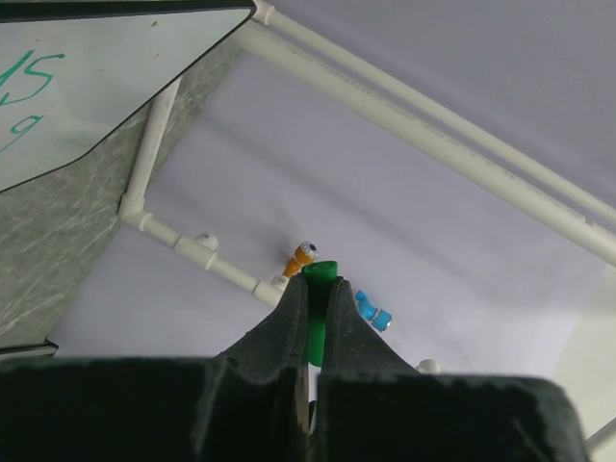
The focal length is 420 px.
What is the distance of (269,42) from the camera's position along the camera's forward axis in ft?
1.224

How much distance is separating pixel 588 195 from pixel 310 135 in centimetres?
54.1

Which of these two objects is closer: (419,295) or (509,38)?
(509,38)

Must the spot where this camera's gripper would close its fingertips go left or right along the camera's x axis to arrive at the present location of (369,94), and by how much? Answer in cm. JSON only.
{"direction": "right", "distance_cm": 4.9}

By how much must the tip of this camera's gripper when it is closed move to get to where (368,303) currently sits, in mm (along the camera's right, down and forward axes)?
(109, 119, 629)

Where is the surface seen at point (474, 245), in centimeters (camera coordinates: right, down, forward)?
(34.9, 3.1, 83.9)

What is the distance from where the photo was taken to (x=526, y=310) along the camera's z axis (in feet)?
2.731

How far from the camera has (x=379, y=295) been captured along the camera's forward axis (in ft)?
2.690

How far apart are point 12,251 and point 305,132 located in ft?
1.745

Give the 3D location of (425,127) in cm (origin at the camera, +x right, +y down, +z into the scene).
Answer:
(10.6, -9.3, 36.6)

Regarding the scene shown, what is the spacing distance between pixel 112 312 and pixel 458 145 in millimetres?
665

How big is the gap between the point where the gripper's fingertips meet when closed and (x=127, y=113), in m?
0.358

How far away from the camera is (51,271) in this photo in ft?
2.071

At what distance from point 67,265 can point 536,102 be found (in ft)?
2.637

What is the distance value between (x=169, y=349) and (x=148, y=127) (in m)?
0.386

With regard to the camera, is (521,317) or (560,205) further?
(521,317)

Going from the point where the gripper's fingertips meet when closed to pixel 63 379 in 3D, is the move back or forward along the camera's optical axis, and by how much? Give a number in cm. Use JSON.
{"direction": "back", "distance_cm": 11.4}

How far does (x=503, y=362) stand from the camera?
82.3 centimetres

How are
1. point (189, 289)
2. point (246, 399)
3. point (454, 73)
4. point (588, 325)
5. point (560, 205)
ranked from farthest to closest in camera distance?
point (588, 325) → point (189, 289) → point (454, 73) → point (560, 205) → point (246, 399)

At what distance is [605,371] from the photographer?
83.2cm

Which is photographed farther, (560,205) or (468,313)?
(468,313)

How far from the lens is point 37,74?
227mm

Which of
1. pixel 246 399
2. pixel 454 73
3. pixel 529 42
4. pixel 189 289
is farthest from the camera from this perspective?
pixel 189 289

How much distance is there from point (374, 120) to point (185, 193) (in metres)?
0.536

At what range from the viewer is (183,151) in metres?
0.834

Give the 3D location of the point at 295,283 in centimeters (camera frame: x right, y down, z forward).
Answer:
(-0.4, 1.6, 12.8)

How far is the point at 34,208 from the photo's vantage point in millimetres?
528
